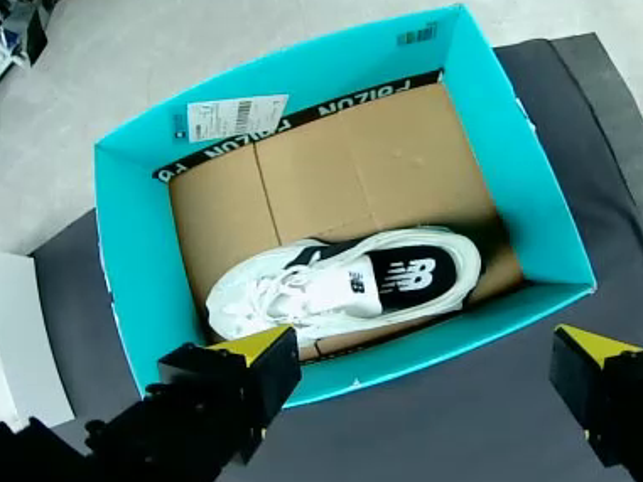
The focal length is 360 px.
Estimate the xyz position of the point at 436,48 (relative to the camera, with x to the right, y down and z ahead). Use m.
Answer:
(0.111, -0.204, 0.319)

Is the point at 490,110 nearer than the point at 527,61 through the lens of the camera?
Yes

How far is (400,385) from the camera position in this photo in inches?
14.98

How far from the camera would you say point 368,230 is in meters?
0.403

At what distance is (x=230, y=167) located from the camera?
0.445 metres

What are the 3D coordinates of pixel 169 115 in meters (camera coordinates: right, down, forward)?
(-0.162, -0.118, 0.323)

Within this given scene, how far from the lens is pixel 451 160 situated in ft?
1.270

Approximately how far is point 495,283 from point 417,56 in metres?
0.268

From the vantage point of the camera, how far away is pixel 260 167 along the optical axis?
43.7cm

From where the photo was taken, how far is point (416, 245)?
0.340m

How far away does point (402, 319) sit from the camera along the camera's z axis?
0.310 m

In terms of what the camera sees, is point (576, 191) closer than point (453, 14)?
No

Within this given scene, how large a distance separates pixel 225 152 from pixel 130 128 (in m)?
0.145

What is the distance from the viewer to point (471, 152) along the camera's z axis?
0.382m

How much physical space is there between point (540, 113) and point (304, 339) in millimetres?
398

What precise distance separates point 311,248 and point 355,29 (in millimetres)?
216

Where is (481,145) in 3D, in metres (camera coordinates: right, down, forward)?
(0.172, -0.104, 0.348)

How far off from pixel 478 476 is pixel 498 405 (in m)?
0.107

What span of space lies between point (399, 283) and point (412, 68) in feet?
0.778

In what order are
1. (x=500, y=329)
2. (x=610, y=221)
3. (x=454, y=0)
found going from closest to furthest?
1. (x=500, y=329)
2. (x=610, y=221)
3. (x=454, y=0)

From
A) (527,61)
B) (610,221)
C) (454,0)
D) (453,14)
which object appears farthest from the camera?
(454,0)

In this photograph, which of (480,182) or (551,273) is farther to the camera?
(480,182)

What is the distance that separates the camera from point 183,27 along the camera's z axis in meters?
1.498
